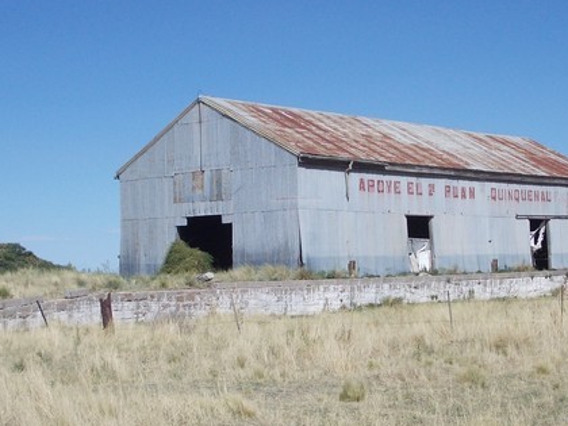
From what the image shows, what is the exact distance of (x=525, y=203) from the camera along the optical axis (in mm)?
36144

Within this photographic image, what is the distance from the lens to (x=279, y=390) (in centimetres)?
1235

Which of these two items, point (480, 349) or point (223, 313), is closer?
point (480, 349)

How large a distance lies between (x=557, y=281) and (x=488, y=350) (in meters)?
16.5

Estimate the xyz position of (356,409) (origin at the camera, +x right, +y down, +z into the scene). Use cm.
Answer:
(89, 241, 1068)

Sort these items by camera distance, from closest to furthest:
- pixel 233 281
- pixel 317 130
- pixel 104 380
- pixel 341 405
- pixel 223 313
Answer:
pixel 341 405 < pixel 104 380 < pixel 223 313 < pixel 233 281 < pixel 317 130

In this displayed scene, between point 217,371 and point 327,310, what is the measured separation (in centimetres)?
970

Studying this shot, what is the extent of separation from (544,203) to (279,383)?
2689cm

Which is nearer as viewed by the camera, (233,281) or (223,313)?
(223,313)

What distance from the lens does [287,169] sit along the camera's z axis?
27.6 meters

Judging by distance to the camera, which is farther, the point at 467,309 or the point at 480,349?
the point at 467,309

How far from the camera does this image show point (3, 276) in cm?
2705

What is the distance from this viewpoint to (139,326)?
18.9m

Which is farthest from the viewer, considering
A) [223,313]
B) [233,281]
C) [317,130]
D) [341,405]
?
[317,130]

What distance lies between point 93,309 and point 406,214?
13.8m

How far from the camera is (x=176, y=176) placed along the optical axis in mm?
30814

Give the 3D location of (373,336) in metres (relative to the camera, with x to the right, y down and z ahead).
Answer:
(1.68, 2.30, 16.27)

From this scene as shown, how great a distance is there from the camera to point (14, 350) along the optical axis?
1625cm

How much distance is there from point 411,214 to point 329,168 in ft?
14.2

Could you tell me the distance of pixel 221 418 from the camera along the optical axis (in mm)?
10194

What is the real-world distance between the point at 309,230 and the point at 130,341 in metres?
11.3

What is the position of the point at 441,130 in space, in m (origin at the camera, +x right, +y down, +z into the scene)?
(7.31, -3.83, 40.34)

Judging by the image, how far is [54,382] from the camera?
42.0 feet
